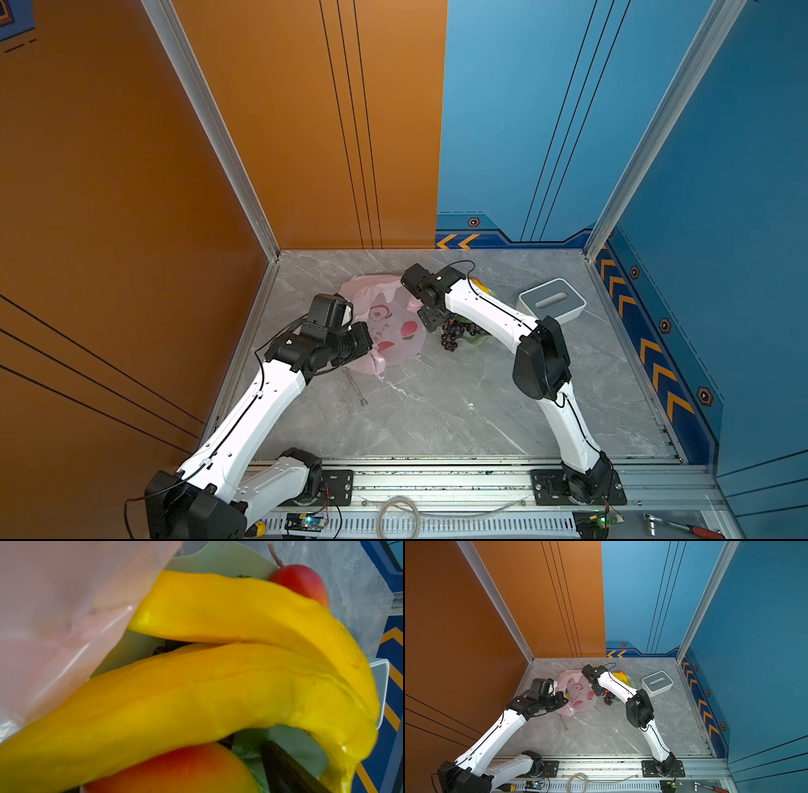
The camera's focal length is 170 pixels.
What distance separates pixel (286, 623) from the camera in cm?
around 8.8 cm

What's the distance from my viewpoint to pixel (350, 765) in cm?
around 10.7 cm

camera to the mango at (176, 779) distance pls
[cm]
around 6.2 cm

